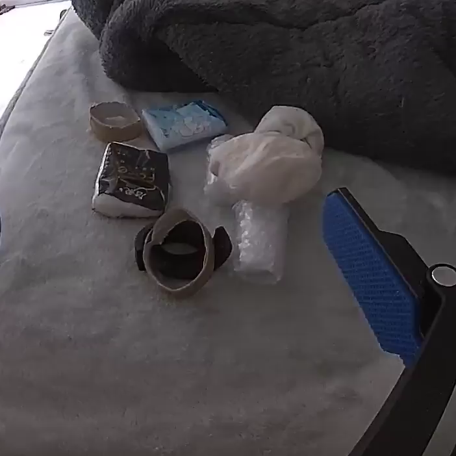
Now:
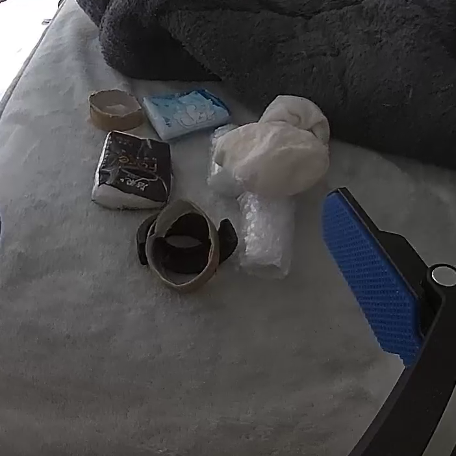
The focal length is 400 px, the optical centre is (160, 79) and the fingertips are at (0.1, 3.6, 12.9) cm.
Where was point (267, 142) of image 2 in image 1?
[260, 152]
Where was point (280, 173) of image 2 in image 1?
[273, 182]
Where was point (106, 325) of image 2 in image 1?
[105, 328]
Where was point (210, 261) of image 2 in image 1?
[205, 267]
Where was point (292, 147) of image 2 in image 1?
[285, 156]
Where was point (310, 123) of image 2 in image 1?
[304, 133]
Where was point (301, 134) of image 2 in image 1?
[295, 144]
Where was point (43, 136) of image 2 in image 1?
[45, 147]
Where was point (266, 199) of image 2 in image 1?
[260, 207]
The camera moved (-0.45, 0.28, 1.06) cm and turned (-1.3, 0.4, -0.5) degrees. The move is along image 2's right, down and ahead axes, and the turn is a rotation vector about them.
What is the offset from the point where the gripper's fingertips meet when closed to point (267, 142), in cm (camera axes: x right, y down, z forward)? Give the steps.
In image 1: (260, 152)
Lens distortion: small
Without the rotation = (260, 152) rotated by (1.3, -0.4, 0.5) degrees = (256, 143)
Shift in x = 256 - 267 = -11 px
Pixels from centre = 256 - 160 = 96 px
Depth = (focal length * move right - pixels from centre * move ahead) / shift = (400 * (-0.45) - 96 * 1.06) / (-11) = (-180 - 101.76) / (-11) = -281.76 / (-11) = 25.6 cm
Right of the camera: about 7.1 cm
Down from the camera: about 4.2 cm
From the fingertips = (right, down, depth) - fingertips = (7.1, 4.2, 25.6) - (0.1, 3.6, 12.9) = (7.0, 0.6, 12.7) cm
Between the fingers? no
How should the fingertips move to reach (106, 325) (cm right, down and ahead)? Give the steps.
In image 1: (105, 328)
Lens distortion: too large to triangulate
Depth: about 20.0 cm
Right of the camera: about -3.1 cm
Down from the camera: about 14.3 cm
From the fingertips = (right, down, depth) - fingertips = (-3.1, 14.3, 20.0) - (0.1, 3.6, 12.9) = (-3.2, 10.7, 7.1) cm
Between the fingers? no
